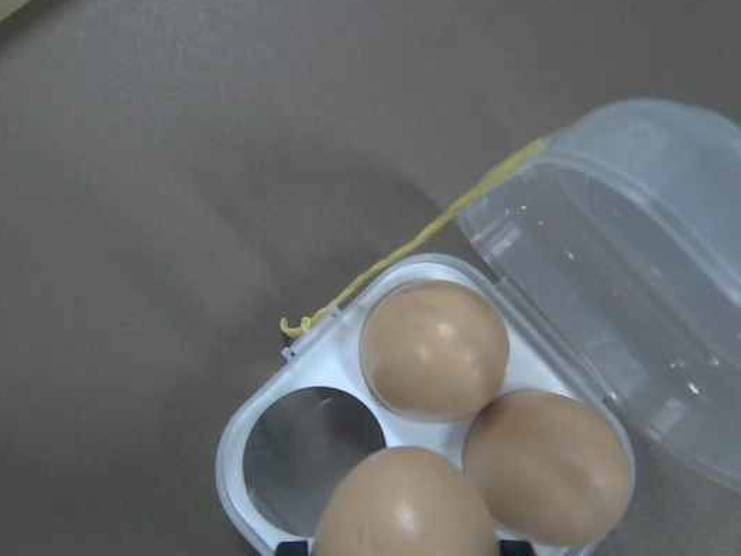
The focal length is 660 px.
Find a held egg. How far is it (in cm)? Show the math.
Pixel: (404, 505)
Edge pixels: (329, 501), (483, 501)
Apparent size = 483 − 329 = 154 px
Physical size ≈ 3.5 cm
Distance = focal length × physical size ÷ apparent size = 660 × 3.5 ÷ 154 = 15.0 cm
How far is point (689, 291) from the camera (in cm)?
18.3
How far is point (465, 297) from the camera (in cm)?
18.5
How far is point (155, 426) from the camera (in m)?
0.216
